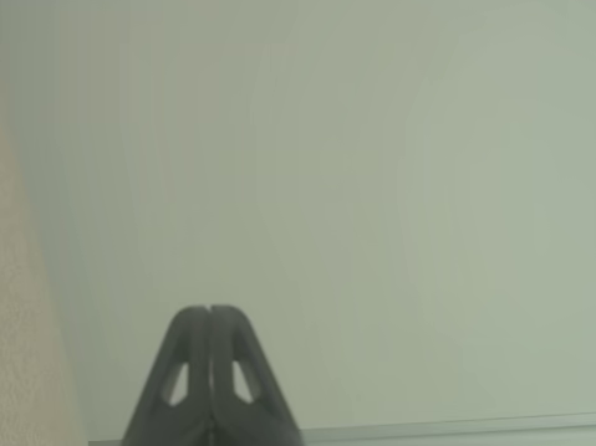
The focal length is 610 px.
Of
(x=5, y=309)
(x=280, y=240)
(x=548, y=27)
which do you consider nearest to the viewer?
(x=5, y=309)

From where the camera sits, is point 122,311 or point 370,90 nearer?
point 370,90

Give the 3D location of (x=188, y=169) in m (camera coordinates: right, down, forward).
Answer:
(-0.134, -0.065, 0.744)

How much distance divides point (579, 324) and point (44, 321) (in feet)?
2.242

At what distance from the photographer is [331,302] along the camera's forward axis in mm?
822

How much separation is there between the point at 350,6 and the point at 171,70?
204mm

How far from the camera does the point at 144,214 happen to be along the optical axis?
2.501ft

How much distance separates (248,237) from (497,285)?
322mm

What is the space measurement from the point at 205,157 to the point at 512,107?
1.135 ft

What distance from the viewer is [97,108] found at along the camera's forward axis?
70.2 cm

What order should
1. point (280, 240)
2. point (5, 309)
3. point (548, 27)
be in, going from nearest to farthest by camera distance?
point (5, 309) < point (548, 27) < point (280, 240)

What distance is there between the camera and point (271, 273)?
0.805 metres

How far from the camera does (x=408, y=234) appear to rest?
30.79 inches

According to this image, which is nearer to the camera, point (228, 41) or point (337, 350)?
point (228, 41)

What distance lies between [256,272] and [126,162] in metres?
0.220

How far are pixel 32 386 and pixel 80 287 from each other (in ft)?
1.456

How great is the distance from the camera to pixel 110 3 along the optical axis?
2.162 feet

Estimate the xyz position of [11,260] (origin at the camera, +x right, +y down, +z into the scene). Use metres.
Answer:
(-0.179, 0.023, 0.364)

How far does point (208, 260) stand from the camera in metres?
0.795

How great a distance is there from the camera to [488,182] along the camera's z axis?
0.749 m

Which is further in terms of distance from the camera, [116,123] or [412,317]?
[412,317]

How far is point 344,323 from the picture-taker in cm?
83.5

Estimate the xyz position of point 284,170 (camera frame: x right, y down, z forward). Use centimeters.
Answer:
(-1.8, -6.2, 74.7)
